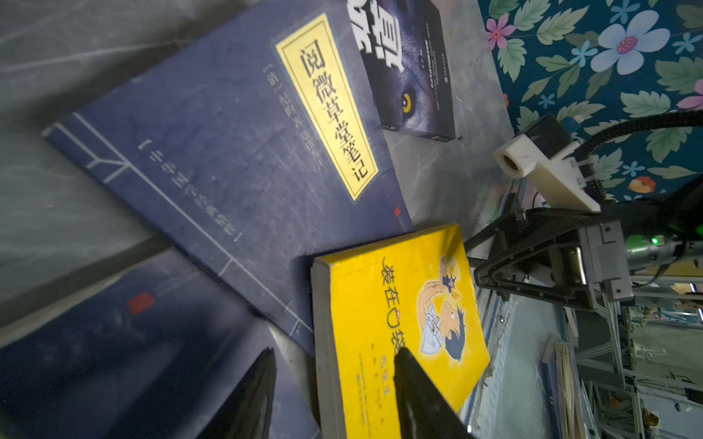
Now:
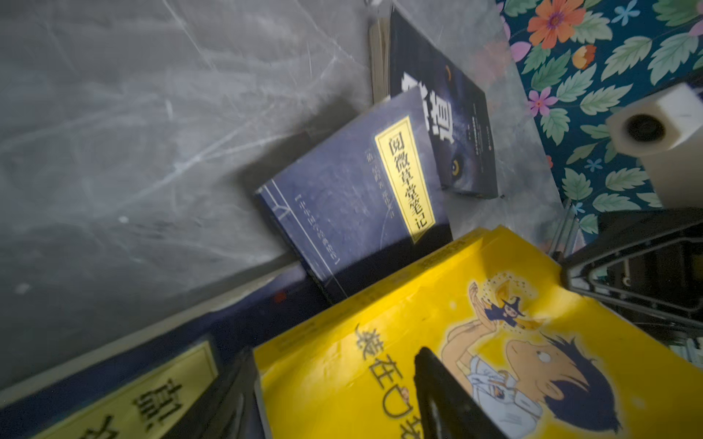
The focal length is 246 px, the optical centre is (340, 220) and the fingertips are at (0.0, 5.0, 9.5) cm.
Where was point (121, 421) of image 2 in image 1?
out of view
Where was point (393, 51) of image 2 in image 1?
out of view
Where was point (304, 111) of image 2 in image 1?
[169, 10]
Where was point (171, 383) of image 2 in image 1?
out of view
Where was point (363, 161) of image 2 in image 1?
[263, 85]
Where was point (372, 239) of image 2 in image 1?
[292, 200]
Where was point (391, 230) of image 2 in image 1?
[320, 185]
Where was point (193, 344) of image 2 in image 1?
out of view
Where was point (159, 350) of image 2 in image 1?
out of view
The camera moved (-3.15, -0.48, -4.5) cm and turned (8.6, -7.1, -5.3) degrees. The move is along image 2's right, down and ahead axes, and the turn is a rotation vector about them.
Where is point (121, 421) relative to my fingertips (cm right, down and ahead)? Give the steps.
Same point in image 1: out of view, so can't triangulate
Depth by eye ≈ 9.4 cm
Right of the camera ≈ -8.4 cm
Down from the camera ≈ 7.3 cm
Offset = (right, down, depth) − fingertips = (-8.4, 7.3, 9.4) − (0.0, 5.0, 9.5) = (-8.4, 2.3, -0.1) cm
Would the fingertips close on that exact spot? no
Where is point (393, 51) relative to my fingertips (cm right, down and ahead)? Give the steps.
Same point in image 1: out of view, so can't triangulate
Depth by eye ≈ 22.8 cm
Right of the camera ≈ 5.0 cm
Down from the camera ≈ -14.7 cm
Offset = (right, down, depth) − fingertips = (5.0, -14.7, 22.8) − (0.0, 5.0, 9.5) = (5.0, -19.7, 13.3) cm
Would the fingertips close on that exact spot? no
